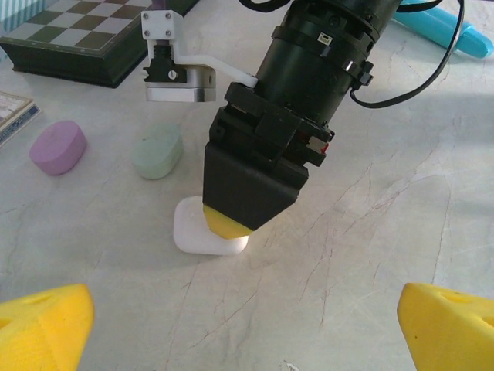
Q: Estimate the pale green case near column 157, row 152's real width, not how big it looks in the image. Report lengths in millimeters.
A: 40 mm
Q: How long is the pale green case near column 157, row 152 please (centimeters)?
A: 6.1 cm
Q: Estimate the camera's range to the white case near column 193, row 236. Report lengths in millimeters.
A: 233 mm
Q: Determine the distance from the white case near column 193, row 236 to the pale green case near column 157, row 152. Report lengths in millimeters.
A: 93 mm
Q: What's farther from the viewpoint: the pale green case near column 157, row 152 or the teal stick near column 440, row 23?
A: the teal stick
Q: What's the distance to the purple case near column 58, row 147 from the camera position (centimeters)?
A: 29.5 cm
